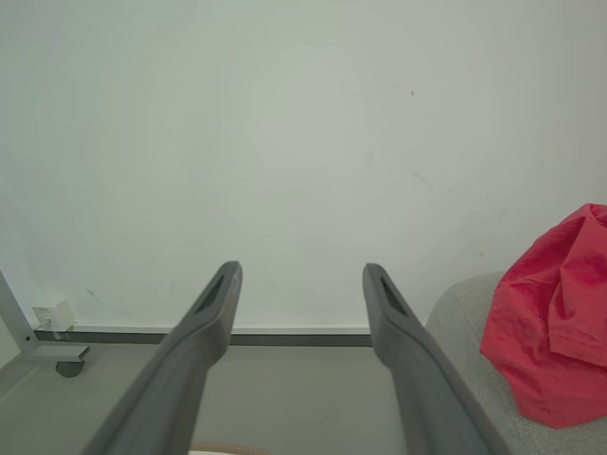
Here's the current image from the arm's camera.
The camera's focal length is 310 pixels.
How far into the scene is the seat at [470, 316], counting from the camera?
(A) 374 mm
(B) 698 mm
A
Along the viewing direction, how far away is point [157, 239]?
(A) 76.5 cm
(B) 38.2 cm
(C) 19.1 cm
A
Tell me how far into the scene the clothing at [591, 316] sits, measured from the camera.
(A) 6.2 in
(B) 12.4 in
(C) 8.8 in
C
